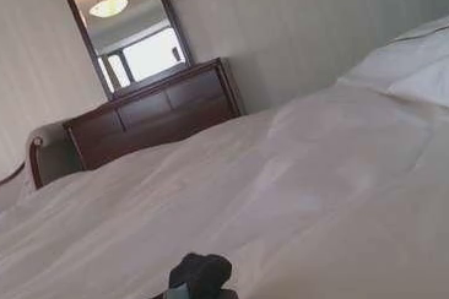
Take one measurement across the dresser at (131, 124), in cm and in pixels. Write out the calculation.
Actual span ≈ 116.6 cm
Opposite edges: (76, 148), (233, 83)
Span in pixels = sqrt((233 - 76)^2 + (148 - 83)^2) = 170 px
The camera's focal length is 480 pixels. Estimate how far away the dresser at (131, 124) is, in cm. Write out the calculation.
Distance from the camera = focal length * actual span / span in pixels = 480 * 116.6 / 170 = 329.2 cm
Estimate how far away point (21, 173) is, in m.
3.863
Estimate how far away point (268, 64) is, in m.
3.428
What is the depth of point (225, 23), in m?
3.414
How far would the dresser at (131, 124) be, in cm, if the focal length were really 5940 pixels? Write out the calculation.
Distance from the camera = focal length * actual span / span in pixels = 5940 * 116.6 / 170 = 4074.1 cm
